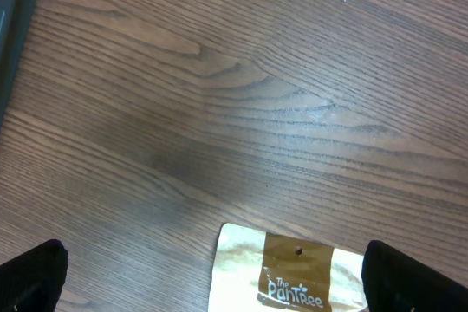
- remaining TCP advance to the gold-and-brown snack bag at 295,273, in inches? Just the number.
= 5
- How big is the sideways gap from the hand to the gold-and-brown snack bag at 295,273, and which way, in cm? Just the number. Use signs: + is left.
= -9
